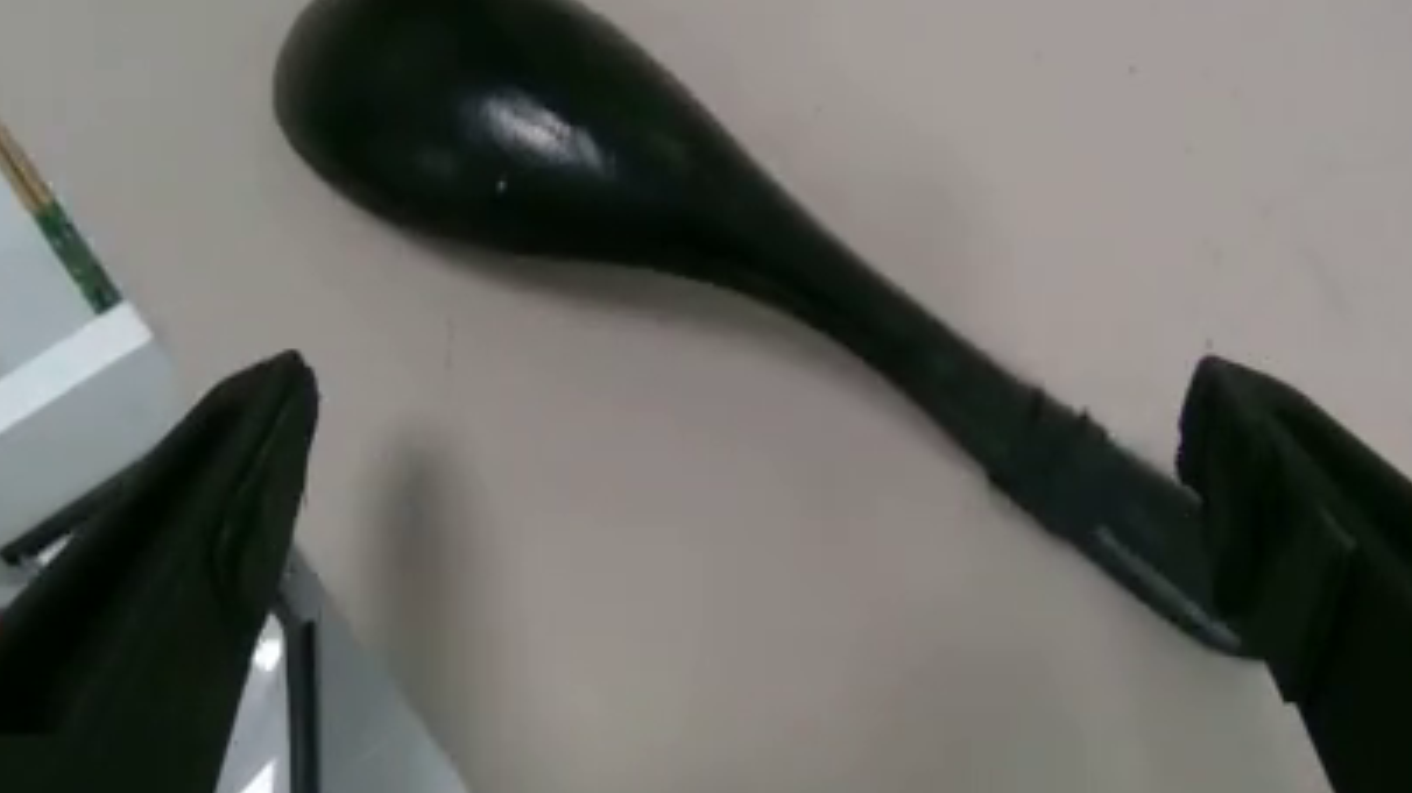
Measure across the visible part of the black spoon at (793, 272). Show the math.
Actual size ≈ 12.2 cm
Opposite edges: (302, 17), (1105, 435)
Size in pixels = sqrt((1105 - 302)^2 + (435 - 17)^2) = 905 px
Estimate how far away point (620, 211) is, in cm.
14.2
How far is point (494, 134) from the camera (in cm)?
14.0
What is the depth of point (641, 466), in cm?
15.6
